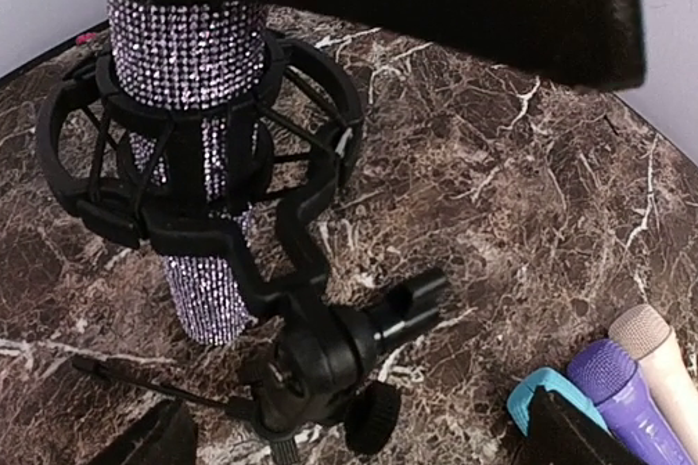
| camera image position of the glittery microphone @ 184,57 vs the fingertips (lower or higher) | Higher. |
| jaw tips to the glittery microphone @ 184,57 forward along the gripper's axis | 1.7 inches. |
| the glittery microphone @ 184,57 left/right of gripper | Left. |
